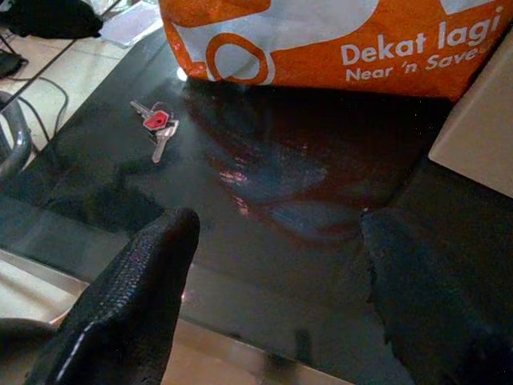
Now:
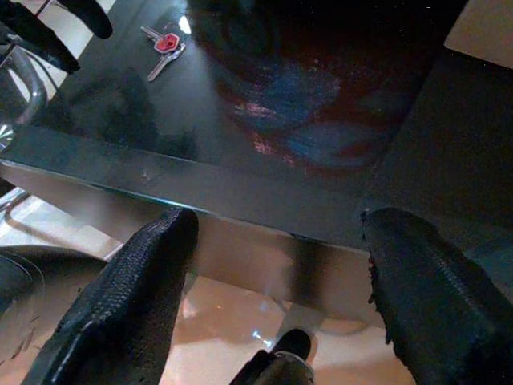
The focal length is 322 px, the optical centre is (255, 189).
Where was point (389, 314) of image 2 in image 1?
on the gripper
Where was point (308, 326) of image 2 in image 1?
out of view
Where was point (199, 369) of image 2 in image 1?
out of view
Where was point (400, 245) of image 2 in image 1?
on the gripper
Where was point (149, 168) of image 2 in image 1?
hidden
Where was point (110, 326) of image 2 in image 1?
on the gripper
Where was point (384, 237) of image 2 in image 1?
on the gripper
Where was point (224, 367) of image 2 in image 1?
out of view
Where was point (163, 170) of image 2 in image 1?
hidden
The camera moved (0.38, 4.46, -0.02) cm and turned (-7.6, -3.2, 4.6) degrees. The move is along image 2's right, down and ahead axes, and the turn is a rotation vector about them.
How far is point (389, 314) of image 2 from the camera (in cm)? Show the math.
Match in image 1: it moves with the camera, so can't triangulate
Depth by eye ~ 8.2 cm
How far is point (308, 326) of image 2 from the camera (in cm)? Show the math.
Match in image 1: out of view, so can't triangulate
Depth by eye ~ 67.3 cm
